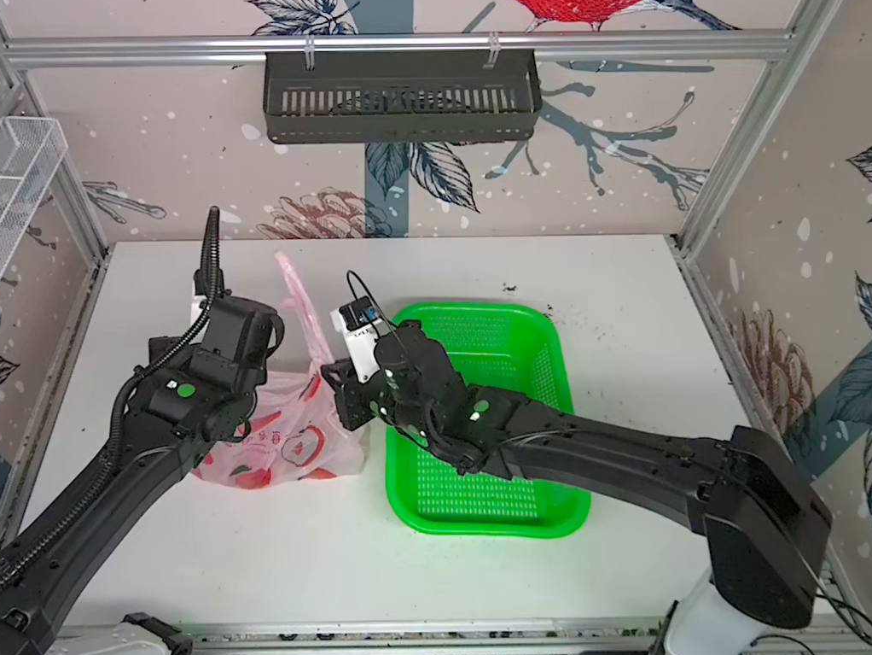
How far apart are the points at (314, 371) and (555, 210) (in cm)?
68.0
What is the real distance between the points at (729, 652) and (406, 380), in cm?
39.0
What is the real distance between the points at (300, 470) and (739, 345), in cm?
82.9
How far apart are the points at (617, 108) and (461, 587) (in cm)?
82.0
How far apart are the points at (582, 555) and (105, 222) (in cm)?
104.0
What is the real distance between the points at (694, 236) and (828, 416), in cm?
46.1
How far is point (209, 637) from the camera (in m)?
0.81
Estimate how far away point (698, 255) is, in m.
1.28
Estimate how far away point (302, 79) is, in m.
0.96
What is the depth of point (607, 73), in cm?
102.8
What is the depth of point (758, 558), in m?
0.44
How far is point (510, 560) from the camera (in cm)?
84.9
